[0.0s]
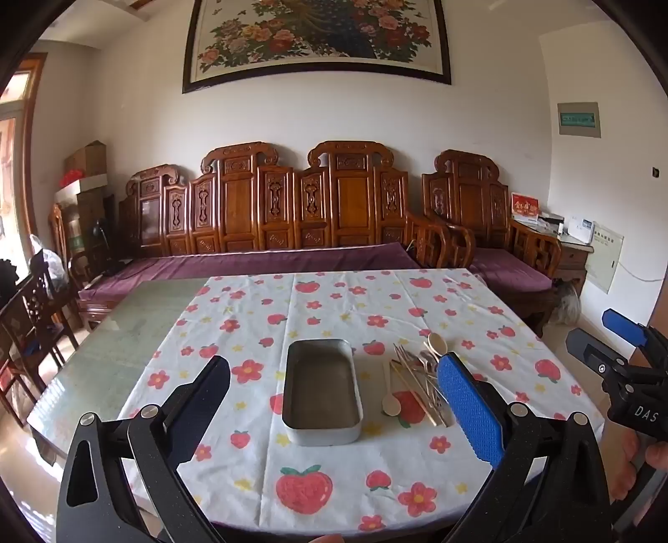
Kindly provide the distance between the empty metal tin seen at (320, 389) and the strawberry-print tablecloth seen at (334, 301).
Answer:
Approx. 33.0 centimeters
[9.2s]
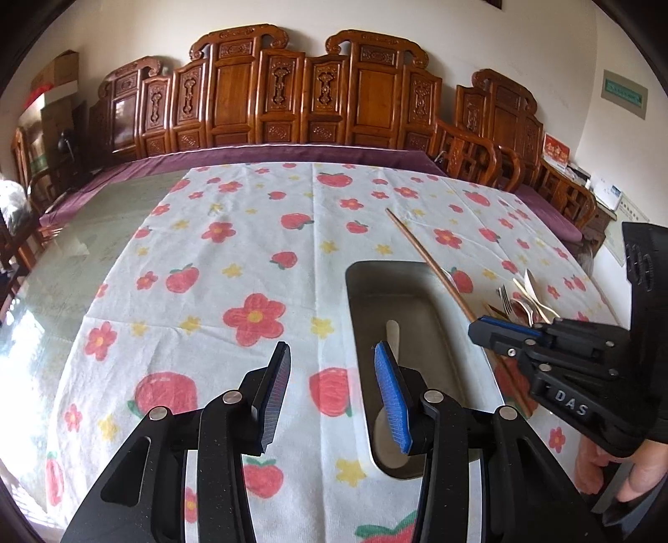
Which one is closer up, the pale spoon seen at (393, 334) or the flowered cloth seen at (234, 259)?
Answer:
The pale spoon
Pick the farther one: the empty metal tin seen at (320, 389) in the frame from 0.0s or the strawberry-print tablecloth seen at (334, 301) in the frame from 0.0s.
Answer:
The strawberry-print tablecloth
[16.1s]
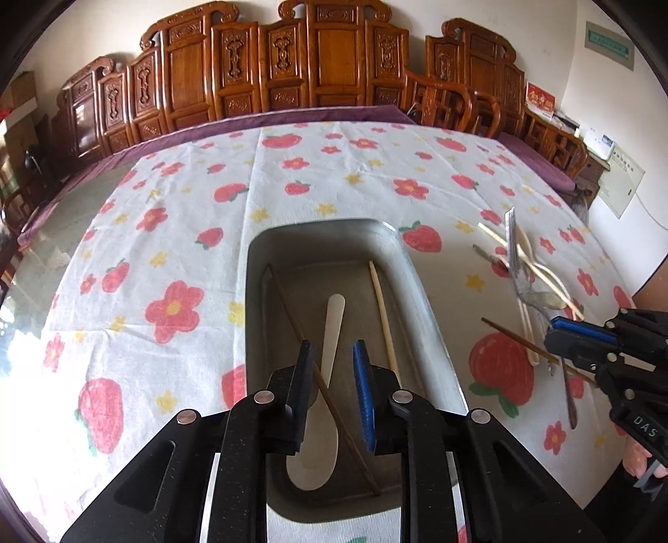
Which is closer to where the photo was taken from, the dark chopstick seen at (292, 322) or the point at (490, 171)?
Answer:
The dark chopstick seen at (292, 322)
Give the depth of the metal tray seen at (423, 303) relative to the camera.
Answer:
Approx. 16.9 centimeters
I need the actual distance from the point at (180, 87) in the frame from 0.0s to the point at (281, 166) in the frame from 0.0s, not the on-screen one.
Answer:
Approx. 100.9 centimeters
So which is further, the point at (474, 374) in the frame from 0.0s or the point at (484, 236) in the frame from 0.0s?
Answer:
The point at (484, 236) in the frame from 0.0s
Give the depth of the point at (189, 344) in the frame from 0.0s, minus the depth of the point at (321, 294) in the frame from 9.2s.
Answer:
25.4 centimeters
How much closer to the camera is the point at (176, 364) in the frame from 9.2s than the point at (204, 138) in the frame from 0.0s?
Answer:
111.6 centimeters
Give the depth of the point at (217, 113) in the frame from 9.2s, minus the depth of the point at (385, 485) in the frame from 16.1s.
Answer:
84.1 centimeters
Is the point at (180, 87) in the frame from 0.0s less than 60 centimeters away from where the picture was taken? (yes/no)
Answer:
No
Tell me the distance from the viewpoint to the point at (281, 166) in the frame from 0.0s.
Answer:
Approx. 145.3 centimeters
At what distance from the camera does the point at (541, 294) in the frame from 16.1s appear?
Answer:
Approx. 24.0 centimeters
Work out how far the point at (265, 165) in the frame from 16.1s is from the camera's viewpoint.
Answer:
Approx. 38.0 centimeters
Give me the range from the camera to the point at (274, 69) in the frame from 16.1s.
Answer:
Approx. 82.7 centimeters
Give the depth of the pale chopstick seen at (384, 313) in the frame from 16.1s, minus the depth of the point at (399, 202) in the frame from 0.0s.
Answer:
-127.1 centimeters
